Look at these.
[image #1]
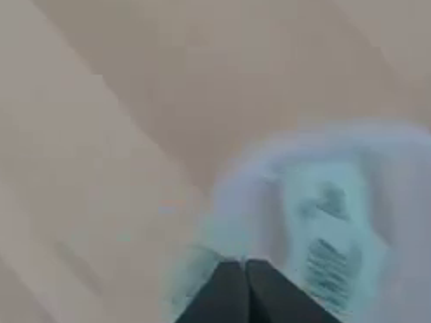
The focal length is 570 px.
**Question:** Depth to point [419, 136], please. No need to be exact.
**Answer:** 236mm.

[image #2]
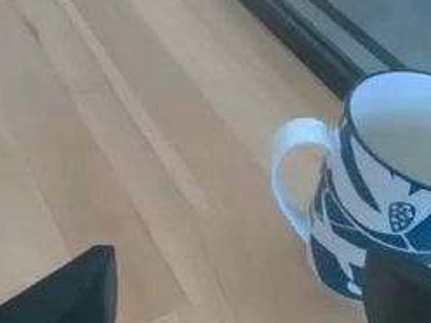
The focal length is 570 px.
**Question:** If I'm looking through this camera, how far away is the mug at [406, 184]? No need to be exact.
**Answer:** 246mm.

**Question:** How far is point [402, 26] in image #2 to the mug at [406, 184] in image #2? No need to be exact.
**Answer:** 2427mm.

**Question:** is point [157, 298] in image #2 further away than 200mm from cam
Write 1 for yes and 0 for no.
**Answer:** 1

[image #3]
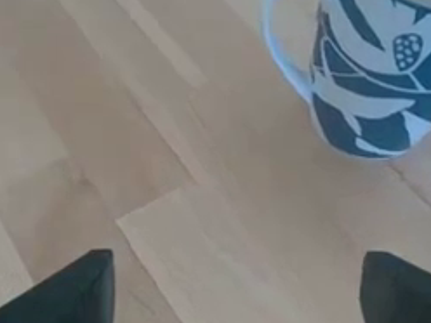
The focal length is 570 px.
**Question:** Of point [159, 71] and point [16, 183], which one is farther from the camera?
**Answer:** Point [159, 71].

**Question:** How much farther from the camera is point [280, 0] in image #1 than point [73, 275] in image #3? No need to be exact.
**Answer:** 149mm.

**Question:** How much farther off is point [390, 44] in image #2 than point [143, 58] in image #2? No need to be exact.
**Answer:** 1910mm.

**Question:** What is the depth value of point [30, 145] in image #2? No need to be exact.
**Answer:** 367mm.

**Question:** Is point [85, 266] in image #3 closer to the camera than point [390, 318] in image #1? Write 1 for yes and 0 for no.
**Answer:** 1

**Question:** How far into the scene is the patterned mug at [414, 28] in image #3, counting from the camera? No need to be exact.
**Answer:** 228mm.

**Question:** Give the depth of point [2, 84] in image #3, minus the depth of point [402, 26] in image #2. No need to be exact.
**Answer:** -2167mm.

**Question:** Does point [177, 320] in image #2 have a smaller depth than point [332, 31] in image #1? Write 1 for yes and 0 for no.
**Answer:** 0

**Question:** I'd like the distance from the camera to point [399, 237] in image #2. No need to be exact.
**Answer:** 268mm.

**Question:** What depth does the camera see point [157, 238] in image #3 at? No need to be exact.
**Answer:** 273mm.

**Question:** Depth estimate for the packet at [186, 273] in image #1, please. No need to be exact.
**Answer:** 252mm.

